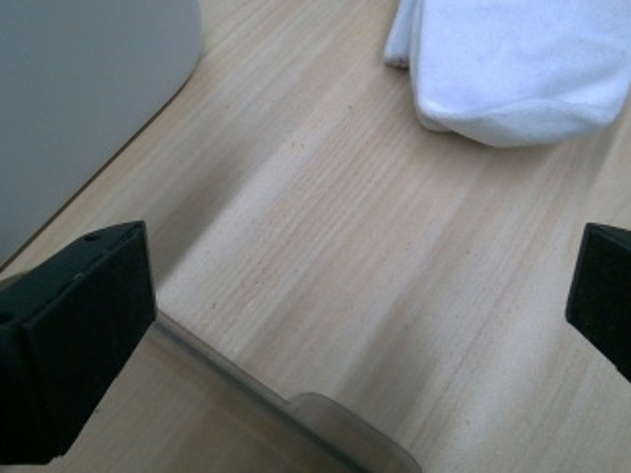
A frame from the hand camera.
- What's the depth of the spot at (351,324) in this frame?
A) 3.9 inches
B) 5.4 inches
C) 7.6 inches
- B)
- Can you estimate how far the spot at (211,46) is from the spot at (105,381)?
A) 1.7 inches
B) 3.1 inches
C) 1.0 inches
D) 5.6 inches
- D)
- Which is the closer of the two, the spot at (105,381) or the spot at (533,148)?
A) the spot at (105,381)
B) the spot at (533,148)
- A)
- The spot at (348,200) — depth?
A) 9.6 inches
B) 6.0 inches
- B)
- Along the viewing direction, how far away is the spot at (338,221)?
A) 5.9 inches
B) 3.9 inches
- A)
